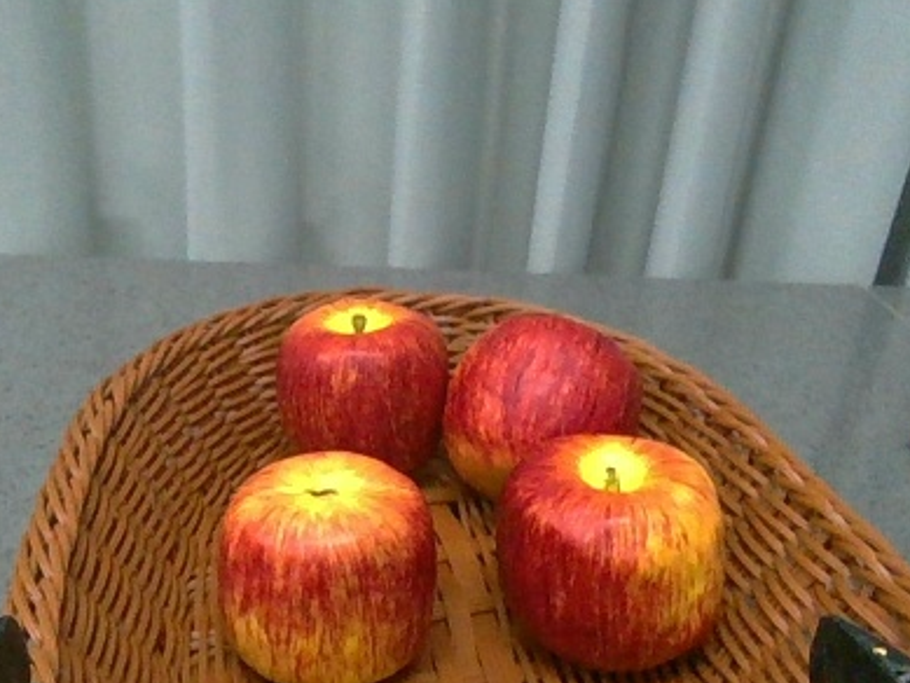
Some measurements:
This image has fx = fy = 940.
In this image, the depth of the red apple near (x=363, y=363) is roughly 13.3 inches.
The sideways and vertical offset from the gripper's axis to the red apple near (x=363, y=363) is 0.3 inches right and 3.0 inches down.
